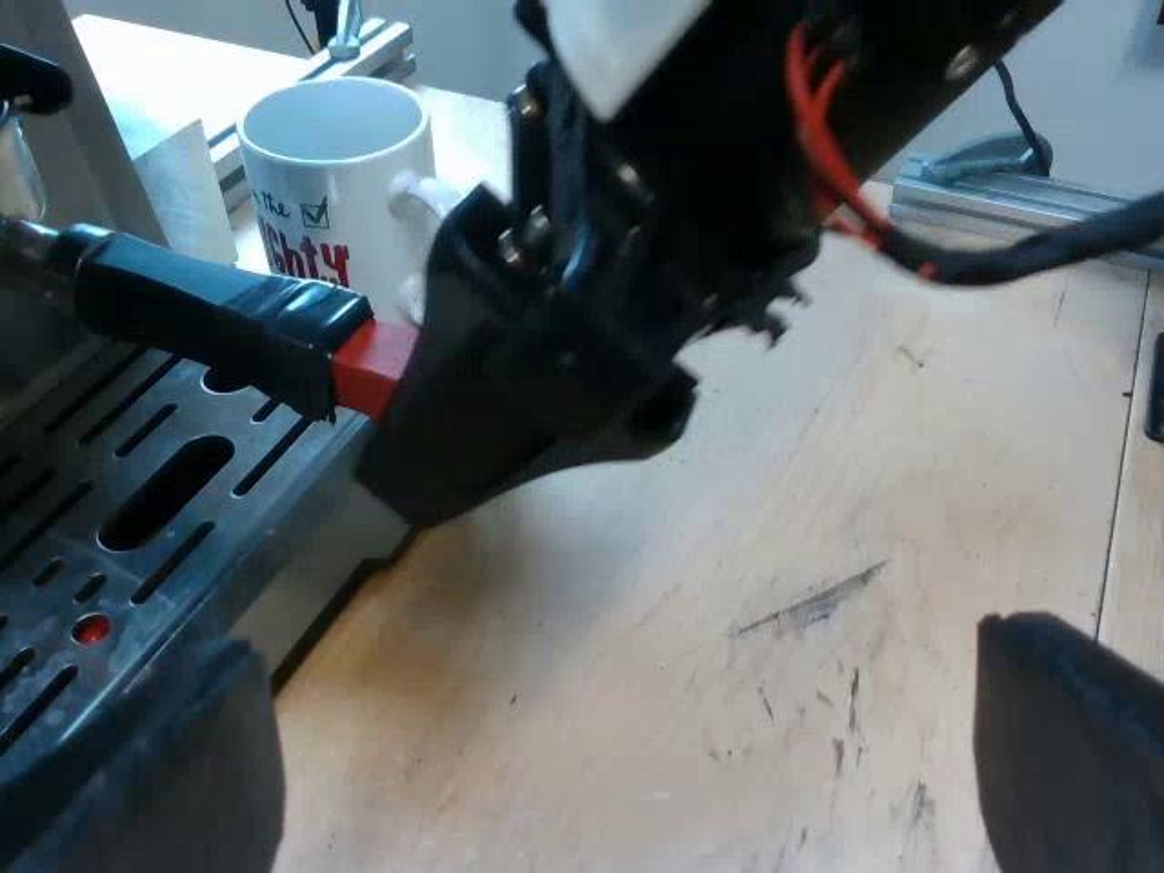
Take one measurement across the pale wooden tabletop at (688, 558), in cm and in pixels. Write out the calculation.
Real span: about 26.2 cm
Opposite edges: (408, 558), (1101, 558)
Span in pixels = 1101 - 408 = 693 px
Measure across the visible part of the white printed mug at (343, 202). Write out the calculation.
Real span: about 7.9 cm
Opposite edges: (259, 224), (436, 180)
Span in pixels = sqrt((436 - 259)^2 + (224 - 180)^2) = 182 px
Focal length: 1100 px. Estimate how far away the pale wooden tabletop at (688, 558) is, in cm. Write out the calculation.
Distance = focal length * real span / span in pixels = 1100 * 26.2 / 693 = 41.6 cm
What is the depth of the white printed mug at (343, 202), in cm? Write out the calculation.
Distance = focal length * real span / span in pixels = 1100 * 7.9 / 182 = 47.7 cm
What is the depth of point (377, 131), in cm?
50.6
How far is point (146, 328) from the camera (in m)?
0.280
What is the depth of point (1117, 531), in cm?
43.1
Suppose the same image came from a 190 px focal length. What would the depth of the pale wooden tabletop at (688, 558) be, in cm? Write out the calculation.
Distance = focal length * real span / span in pixels = 190 * 26.2 / 693 = 7.2 cm
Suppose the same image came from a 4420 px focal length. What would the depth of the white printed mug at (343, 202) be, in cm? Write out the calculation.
Distance = focal length * real span / span in pixels = 4420 * 7.9 / 182 = 191.9 cm
